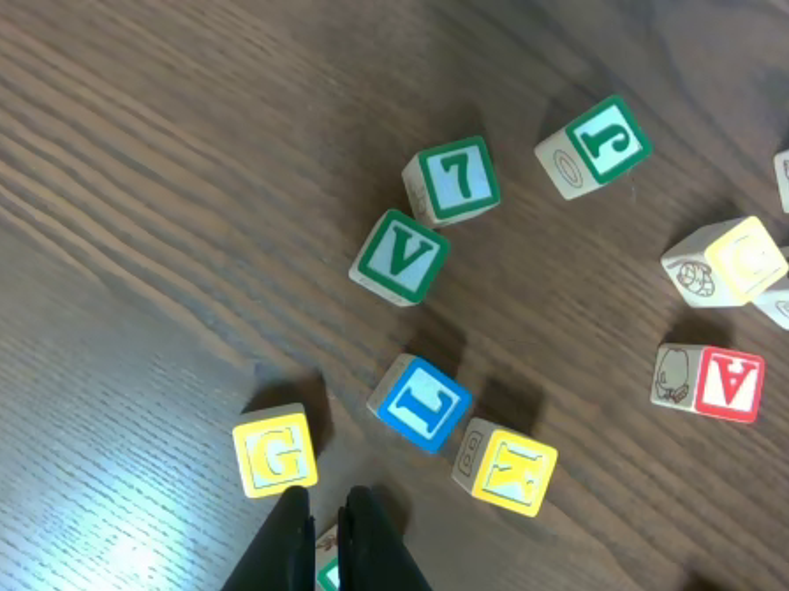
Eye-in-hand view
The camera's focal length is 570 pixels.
How wide must the gripper open to fit around the yellow block located at (518,465)?
A: 0.029 m B: 0.010 m C: 0.017 m D: 0.052 m
=> A
Set the gripper width for the blue block located at (425,405): how wide is it?
A: 0.062 m B: 0.030 m C: 0.259 m D: 0.126 m
=> B
Need depth of the yellow block located at (518,465) from the camera.
A: 0.054 m B: 0.113 m C: 0.237 m
=> C
What's the straight distance from the blue block located at (425,405) over to the yellow cube located at (272,431)?
A: 0.212 m B: 0.116 m C: 0.063 m D: 0.388 m
=> C
